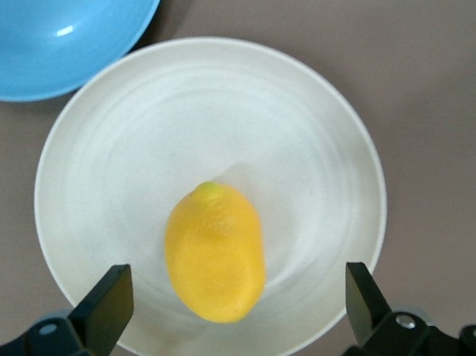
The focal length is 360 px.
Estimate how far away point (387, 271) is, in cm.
27.6
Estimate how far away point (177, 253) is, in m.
0.199
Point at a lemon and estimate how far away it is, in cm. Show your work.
Pixel: (214, 241)
Endpoints: (207, 182), (221, 323)
Size in the image = sqrt((221 - 207)^2 + (323 - 182)^2) = 142 px
Real size ≈ 7.8 cm
Depth = focal length * real size / size in the image = 360 * 7.8 / 142 = 19.8 cm
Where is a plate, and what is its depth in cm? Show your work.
Pixel: (189, 112)
Endpoints: (35, 196), (385, 200)
Size in the image = sqrt((385 - 35)^2 + (200 - 196)^2) = 350 px
Real size ≈ 21.8 cm
Depth = focal length * real size / size in the image = 360 * 21.8 / 350 = 22.4 cm
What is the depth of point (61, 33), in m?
0.229
